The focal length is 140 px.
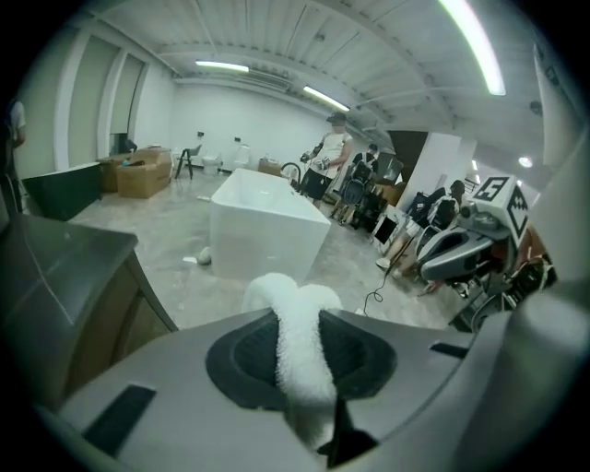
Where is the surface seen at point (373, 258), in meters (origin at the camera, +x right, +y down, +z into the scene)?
(1.265, 0.344, 2.150)

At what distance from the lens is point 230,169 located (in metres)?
3.570

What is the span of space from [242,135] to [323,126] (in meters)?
2.341

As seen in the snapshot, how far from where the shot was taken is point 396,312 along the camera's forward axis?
1217 mm

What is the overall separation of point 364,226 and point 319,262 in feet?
7.757

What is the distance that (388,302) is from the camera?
4.334 ft

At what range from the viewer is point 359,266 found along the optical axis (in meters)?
1.725

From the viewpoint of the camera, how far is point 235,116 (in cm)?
283.8

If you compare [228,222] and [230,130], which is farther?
[230,130]

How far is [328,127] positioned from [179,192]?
4228 mm

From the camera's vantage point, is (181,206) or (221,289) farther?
(181,206)

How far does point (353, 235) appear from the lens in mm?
2663

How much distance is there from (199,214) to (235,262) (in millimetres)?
961

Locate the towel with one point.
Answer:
(297, 319)

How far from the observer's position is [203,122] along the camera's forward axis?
104.50 inches

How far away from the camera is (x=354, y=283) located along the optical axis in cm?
137.7

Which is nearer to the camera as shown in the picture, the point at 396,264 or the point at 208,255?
the point at 208,255

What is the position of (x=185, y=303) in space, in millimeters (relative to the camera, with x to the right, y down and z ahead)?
(-619, 364, 606)
